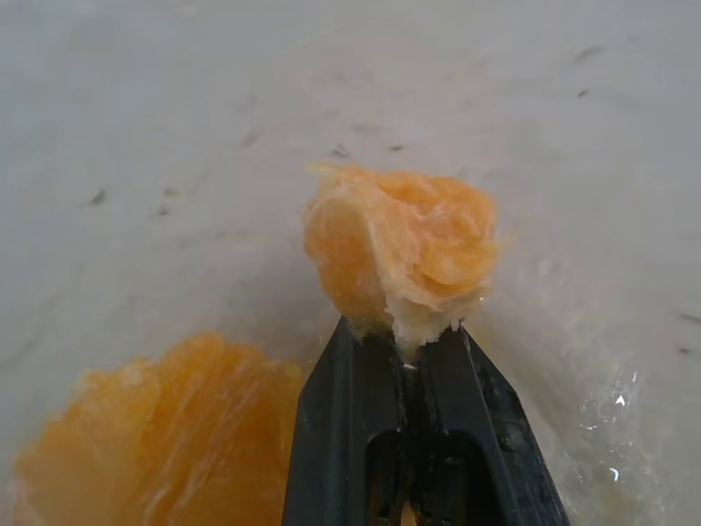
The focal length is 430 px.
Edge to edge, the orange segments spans 3.4 centimetres.
